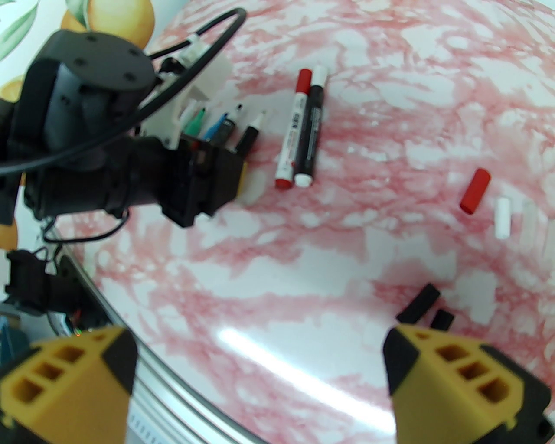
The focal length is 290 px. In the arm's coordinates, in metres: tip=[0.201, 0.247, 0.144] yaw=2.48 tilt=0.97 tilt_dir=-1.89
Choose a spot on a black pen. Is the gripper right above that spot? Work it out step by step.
Black pen: at (305, 161)
Spot straight below the gripper: (344, 335)
Error right in the image ≈ -0.018 m
Error up in the image ≈ 0.153 m
Image right, in the arm's axes = (cos(yaw), sin(yaw)) = (cos(2.48), sin(2.48)) = (-0.789, 0.614)
Image up, in the arm's axes = (-sin(yaw), cos(yaw)) = (-0.614, -0.789)
Move = error right * image right + error up * image up = -0.018 * (-0.789, 0.614) + 0.153 * (-0.614, -0.789) = (-0.080, -0.132) m
Target = tip + move = (0.201, 0.247) + (-0.080, -0.132) = (0.121, 0.115) m
Length of the move = sqrt((-0.080)^2 + (-0.132)^2) = 0.154 m
Lined up (within 0.02 m)? 0.154 >= 0.02, so no
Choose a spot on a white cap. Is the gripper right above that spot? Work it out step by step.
White cap: at (321, 71)
Spot straight below the gripper: (344, 335)
Error right in the image ≈ 0.013 m (as if seen from straight overhead; perspective puts the point's pixel left of the landing spot)
Error up in the image ≈ 0.265 m
Image right, in the arm's axes = (cos(yaw), sin(yaw)) = (cos(2.48), sin(2.48)) = (-0.789, 0.614)
Image up, in the arm's axes = (-sin(yaw), cos(yaw)) = (-0.614, -0.789)
Move = error right * image right + error up * image up = 0.013 * (-0.789, 0.614) + 0.265 * (-0.614, -0.789) = (-0.173, -0.201) m
Target = tip + move = (0.201, 0.247) + (-0.173, -0.201) = (0.028, 0.046) m
Length of the move = sqrt((-0.173)^2 + (-0.201)^2) = 0.265 m
Lined up (within 0.02 m)? 0.265 >= 0.02, so no
